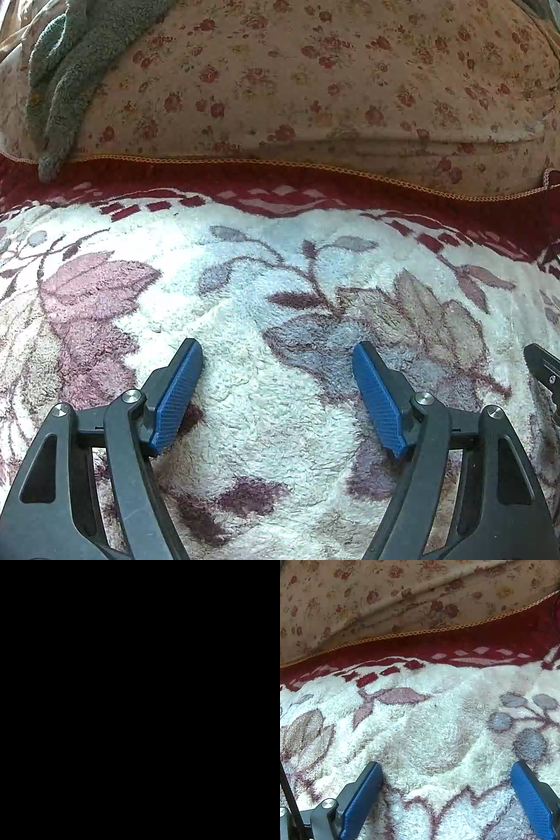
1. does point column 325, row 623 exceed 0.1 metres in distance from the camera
yes
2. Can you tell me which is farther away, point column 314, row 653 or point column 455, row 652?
point column 314, row 653
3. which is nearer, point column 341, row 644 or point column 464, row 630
point column 464, row 630
